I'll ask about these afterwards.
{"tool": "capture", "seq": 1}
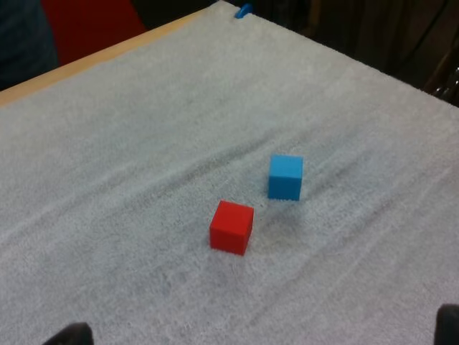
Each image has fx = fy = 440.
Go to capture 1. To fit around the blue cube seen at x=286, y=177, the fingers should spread 0.039 m.
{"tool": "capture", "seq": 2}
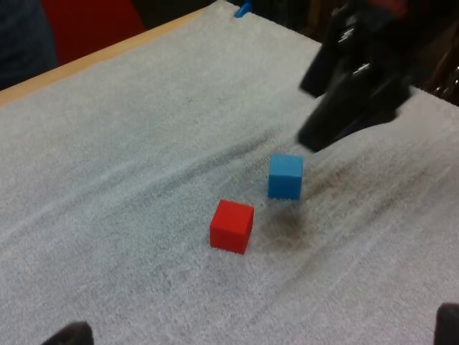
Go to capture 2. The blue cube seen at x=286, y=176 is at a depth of 0.506 m.
